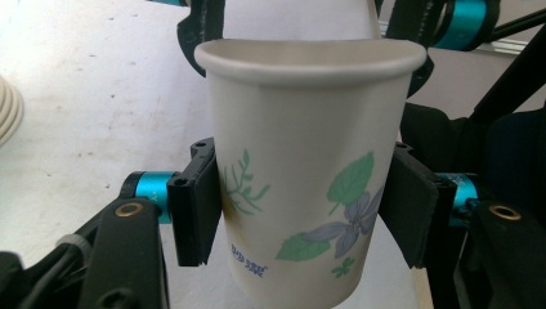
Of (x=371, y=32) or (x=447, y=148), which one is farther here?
(x=447, y=148)

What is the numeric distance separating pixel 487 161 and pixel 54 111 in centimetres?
38.6

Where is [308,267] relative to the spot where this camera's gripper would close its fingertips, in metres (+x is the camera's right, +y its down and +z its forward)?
(0.000, 0.022, -0.040)

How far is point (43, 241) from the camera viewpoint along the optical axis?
0.155m

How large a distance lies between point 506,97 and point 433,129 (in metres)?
0.167

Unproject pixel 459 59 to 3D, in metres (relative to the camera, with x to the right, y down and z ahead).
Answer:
(0.688, -0.350, 1.026)

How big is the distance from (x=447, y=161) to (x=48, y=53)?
395 mm

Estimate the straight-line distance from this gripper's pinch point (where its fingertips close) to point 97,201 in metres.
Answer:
0.128

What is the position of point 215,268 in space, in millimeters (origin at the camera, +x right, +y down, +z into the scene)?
(-32, 63, 154)

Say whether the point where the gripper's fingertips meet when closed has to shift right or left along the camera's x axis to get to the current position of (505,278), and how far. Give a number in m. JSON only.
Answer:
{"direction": "right", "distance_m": 0.033}

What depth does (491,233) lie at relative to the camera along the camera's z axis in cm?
5.7

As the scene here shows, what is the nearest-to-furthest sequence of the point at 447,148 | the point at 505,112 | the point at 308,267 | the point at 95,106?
the point at 308,267 → the point at 95,106 → the point at 447,148 → the point at 505,112

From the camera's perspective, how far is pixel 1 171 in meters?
0.171

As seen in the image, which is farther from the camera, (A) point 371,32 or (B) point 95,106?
(A) point 371,32

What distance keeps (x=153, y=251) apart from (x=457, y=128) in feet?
1.244

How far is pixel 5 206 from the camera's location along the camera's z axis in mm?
162

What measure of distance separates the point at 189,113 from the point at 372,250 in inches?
5.82

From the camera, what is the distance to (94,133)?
0.185 meters

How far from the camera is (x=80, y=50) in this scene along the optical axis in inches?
8.51

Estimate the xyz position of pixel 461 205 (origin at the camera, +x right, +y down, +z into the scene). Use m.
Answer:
(0.046, 0.013, 0.068)

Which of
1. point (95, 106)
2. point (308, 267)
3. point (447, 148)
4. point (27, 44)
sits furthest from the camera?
point (447, 148)

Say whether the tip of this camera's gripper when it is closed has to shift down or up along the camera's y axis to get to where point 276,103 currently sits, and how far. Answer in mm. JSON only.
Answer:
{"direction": "up", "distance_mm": 17}

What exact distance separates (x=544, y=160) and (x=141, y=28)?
35.1 cm

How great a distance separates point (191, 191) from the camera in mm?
70

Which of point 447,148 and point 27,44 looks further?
point 447,148

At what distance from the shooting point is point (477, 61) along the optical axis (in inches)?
40.50

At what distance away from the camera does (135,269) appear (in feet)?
0.168
